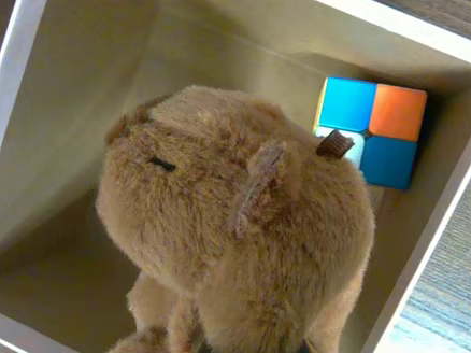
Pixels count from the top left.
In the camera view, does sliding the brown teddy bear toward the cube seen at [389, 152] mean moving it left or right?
Right
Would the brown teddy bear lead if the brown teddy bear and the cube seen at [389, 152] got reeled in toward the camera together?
Yes
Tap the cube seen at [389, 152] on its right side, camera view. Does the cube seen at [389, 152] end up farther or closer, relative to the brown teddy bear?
Closer
